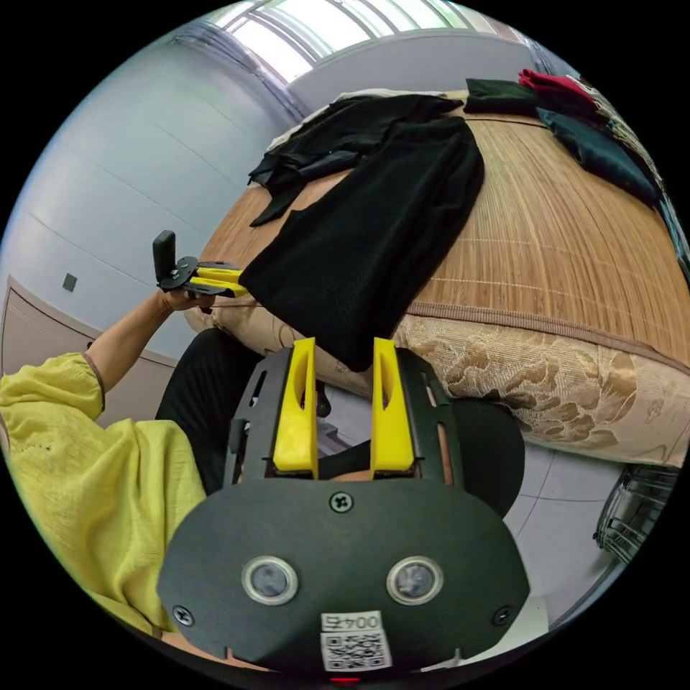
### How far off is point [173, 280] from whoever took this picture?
~28.9 cm

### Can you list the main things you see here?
bed with woven mat, dark clothes, red cloth, two grippers, person, window, metal wire rack

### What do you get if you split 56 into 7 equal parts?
8 in each part

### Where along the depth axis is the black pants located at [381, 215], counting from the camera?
~27.7 cm

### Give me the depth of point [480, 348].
~18.9 cm

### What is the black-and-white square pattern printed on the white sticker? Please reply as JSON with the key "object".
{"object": "QR code"}

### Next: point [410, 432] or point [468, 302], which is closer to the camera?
Point [410, 432]

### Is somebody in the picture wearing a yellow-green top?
Yes, the person on the left is wearing one.

